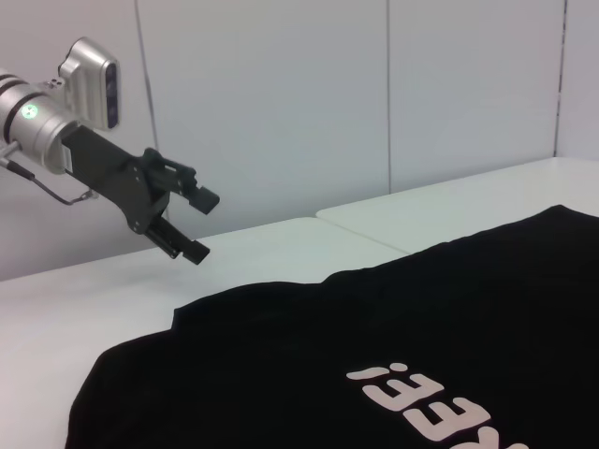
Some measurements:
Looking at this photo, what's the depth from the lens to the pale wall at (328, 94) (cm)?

91.9 cm

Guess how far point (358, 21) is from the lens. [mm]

907 mm

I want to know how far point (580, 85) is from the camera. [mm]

1081 mm

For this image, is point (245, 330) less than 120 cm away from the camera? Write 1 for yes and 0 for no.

1

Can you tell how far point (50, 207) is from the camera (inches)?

30.8 in

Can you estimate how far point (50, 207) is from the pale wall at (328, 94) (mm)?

450 mm

